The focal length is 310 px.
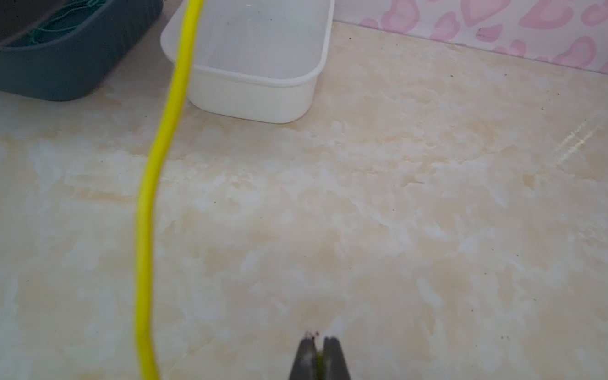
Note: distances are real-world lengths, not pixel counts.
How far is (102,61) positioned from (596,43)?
706 mm

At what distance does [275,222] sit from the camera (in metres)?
0.279

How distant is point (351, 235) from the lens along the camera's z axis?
278 millimetres

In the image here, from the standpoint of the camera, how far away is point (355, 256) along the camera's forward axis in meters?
0.269

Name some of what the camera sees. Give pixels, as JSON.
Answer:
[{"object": "wire", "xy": [145, 210]}]

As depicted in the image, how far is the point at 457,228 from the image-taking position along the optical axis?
292mm

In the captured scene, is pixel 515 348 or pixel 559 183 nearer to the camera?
pixel 515 348

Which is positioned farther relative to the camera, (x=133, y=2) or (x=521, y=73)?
(x=521, y=73)

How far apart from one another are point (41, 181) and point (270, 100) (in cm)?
21.4

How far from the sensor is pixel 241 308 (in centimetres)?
23.8

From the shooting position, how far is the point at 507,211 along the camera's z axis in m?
0.308

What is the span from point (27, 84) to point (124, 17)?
11.7cm

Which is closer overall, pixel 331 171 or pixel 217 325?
pixel 217 325

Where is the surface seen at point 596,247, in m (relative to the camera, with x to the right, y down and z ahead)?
(0.291, 0.054, 0.294)

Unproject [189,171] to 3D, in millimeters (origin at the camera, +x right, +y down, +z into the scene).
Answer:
(-109, -17, 301)

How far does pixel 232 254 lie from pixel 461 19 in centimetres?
48.7

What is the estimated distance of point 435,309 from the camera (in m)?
0.249

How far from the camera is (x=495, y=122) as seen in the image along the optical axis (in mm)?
381
